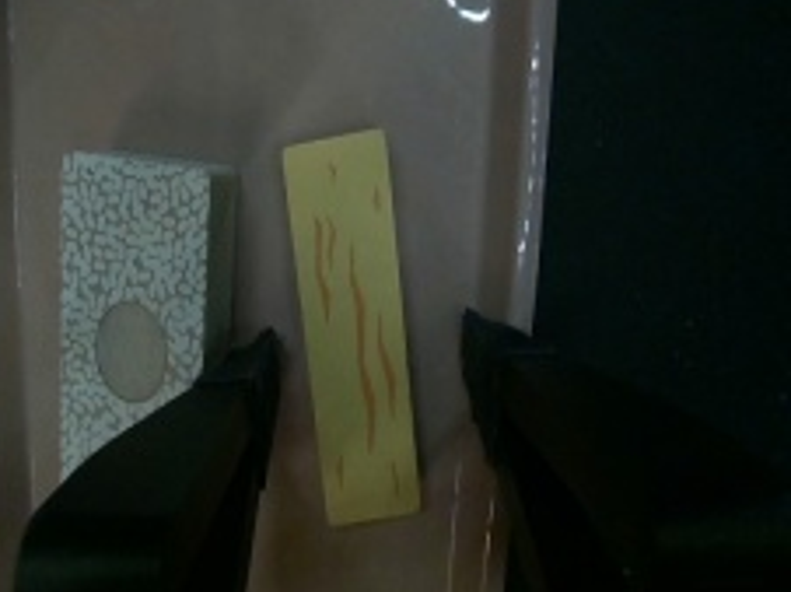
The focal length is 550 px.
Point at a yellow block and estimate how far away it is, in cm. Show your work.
Pixel: (351, 313)
Opposite edges: (305, 334), (402, 323)
Apparent size = √((402 - 305)² + (334 - 323)²) = 98 px
Actual size ≈ 2.5 cm
Depth = focal length · actual size / apparent size = 550 · 2.5 / 98 = 14.0 cm
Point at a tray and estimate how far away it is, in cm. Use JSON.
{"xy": [425, 50], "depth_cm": 14.0}
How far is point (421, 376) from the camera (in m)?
0.148
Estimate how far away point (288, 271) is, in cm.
14.7
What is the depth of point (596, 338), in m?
0.145
